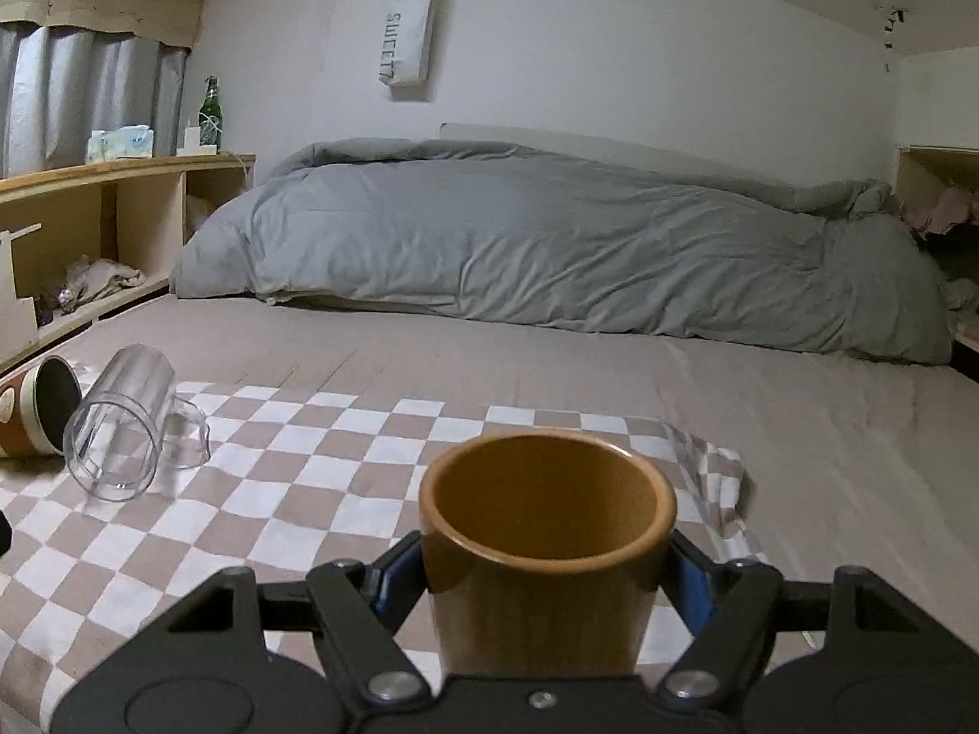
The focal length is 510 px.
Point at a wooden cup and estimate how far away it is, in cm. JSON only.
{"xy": [546, 530], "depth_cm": 15.1}
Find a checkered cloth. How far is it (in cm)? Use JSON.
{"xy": [308, 481], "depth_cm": 31.7}
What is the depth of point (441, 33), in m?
1.06
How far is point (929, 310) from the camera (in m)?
1.02
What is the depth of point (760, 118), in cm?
118.8
